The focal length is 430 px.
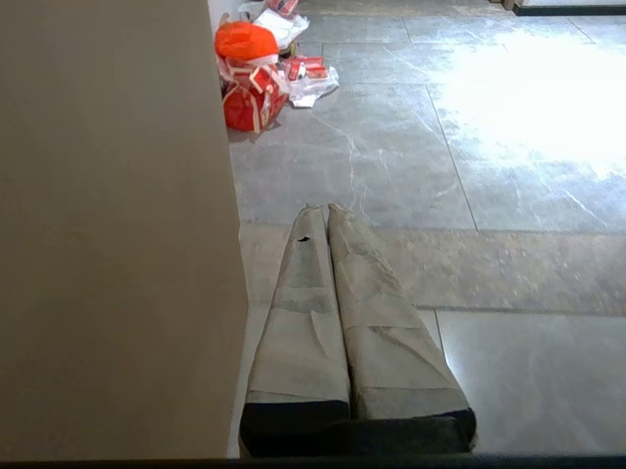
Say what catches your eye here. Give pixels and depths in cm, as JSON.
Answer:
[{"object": "brown door panel", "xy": [46, 228], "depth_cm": 22.8}]

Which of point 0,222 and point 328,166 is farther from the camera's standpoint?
point 328,166

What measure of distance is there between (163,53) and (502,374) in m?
0.791

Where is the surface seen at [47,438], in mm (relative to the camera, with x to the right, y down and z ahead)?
(-150, 116, 230)

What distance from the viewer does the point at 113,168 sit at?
306 mm

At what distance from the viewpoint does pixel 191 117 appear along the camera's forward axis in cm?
51.4

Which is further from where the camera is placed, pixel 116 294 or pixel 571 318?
pixel 571 318

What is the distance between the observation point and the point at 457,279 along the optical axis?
993mm

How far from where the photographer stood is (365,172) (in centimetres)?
128.1

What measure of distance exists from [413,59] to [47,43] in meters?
1.843

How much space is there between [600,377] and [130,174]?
2.971 ft

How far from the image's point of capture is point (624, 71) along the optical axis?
1.790 metres

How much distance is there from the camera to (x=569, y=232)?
1110 mm

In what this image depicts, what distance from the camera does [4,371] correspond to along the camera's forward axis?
19.6cm

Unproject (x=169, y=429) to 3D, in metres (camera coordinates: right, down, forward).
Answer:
(-0.150, 0.204, 0.433)

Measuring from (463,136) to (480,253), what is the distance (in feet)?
1.735

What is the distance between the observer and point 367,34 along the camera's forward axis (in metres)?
2.066

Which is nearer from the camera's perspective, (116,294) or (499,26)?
(116,294)
